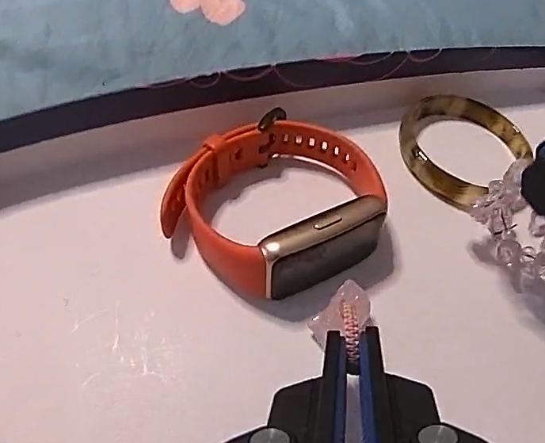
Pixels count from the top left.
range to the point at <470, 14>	44.4 cm
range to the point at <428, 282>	15.9 cm
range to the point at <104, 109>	16.5 cm
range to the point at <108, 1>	34.5 cm
